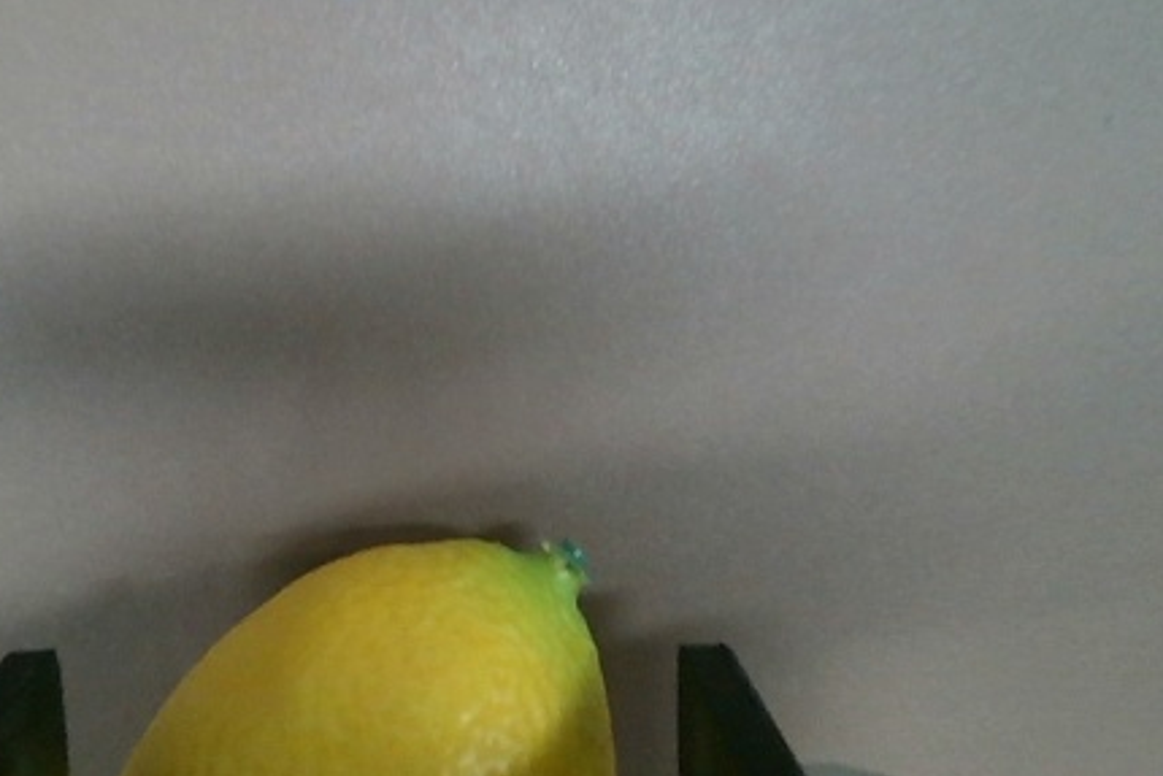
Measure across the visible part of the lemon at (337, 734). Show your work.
Physical span: about 6.4 cm
Endpoints: (147, 734), (609, 734)
Span in the image = 609 - 147 = 462 px
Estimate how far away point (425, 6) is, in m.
0.172
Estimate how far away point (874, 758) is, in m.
0.181
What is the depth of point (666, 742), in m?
0.182
